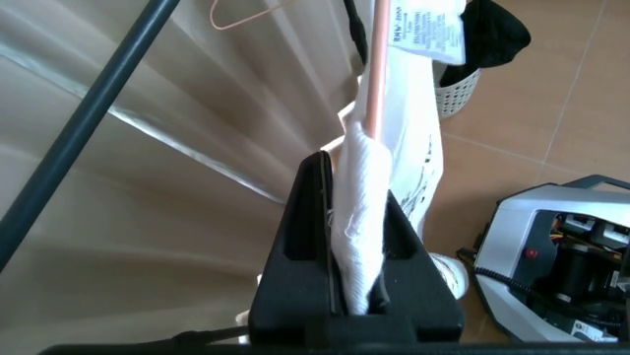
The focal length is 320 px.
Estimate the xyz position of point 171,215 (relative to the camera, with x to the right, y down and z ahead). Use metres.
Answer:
(-0.349, 0.097, 0.800)

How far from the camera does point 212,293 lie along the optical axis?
1.067 m

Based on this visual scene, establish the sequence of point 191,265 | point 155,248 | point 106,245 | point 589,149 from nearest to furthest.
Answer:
point 106,245
point 155,248
point 191,265
point 589,149

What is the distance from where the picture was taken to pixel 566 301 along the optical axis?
0.906 metres

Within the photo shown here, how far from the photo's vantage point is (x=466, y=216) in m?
1.258

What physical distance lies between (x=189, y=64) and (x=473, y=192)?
1123 millimetres

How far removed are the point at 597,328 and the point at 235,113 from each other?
1.169 m

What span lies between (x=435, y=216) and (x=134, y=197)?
3.530ft

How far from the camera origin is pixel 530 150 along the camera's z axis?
1.252m

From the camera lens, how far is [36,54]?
0.462 meters

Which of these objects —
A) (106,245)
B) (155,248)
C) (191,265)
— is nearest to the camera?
(106,245)

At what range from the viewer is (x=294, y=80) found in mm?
1028

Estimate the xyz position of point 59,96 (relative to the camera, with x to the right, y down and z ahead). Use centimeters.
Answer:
(-39.7, -12.6, 50.2)

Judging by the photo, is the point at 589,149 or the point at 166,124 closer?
the point at 166,124

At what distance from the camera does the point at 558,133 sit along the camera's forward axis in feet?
4.051

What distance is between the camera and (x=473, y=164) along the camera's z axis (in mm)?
1307

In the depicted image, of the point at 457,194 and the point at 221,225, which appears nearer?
the point at 221,225

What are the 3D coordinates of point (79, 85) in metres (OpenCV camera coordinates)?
(-0.379, -0.149, 0.519)

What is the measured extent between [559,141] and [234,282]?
4.433 ft

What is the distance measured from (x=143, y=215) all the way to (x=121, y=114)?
237mm

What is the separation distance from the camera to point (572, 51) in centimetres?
131.1

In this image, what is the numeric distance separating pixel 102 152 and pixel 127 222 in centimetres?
16.8

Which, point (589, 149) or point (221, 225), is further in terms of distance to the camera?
point (589, 149)
